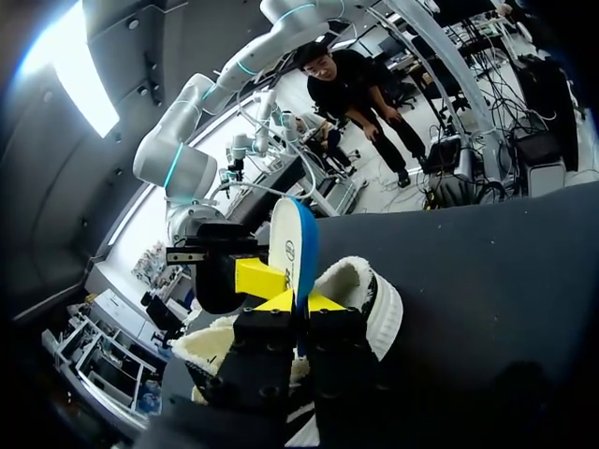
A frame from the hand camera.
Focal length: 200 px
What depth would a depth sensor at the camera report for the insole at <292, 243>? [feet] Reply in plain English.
It's 0.4 feet away.
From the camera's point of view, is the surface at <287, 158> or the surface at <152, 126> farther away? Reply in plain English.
The surface at <152, 126> is further away.
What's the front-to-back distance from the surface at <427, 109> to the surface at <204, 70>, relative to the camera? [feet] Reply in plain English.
Just about 2.7 feet.
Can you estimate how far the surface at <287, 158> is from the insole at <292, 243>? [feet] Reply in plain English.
They're about 6.1 feet apart.
